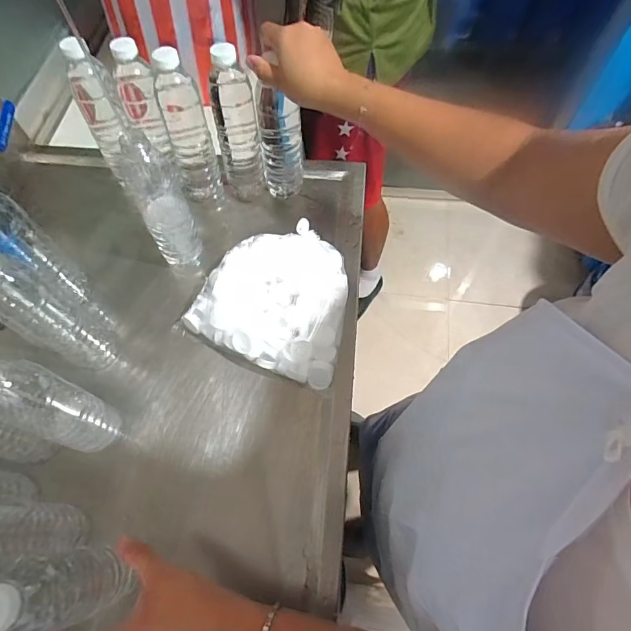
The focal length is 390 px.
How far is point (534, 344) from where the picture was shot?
26.2cm

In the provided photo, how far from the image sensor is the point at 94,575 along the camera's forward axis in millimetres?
351

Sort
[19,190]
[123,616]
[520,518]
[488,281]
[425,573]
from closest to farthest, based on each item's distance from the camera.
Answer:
1. [520,518]
2. [425,573]
3. [123,616]
4. [19,190]
5. [488,281]

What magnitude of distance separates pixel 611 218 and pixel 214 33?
729mm

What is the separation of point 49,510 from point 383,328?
124.9 cm

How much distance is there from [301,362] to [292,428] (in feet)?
0.284

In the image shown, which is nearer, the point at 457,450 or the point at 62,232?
the point at 457,450

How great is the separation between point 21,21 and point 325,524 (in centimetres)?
97.6

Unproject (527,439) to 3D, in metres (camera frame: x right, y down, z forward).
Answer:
(0.128, 0.076, 0.233)

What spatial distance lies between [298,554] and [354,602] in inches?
24.45

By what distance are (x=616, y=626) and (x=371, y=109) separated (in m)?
0.477

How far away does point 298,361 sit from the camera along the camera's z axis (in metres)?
0.495

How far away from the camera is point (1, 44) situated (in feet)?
2.394

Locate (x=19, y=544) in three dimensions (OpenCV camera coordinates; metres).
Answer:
(-0.297, 0.231, 0.372)

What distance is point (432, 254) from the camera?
1759 millimetres

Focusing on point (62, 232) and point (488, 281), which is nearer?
point (62, 232)

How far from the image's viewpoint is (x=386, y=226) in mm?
1143

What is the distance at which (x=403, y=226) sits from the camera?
177.1 centimetres

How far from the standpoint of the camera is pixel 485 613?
0.190 m

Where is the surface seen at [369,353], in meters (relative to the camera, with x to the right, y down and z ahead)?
(0.202, 0.147, 1.465)

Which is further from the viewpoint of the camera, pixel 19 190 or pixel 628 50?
pixel 628 50

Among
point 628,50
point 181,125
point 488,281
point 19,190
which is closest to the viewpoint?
point 181,125

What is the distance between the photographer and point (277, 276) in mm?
554
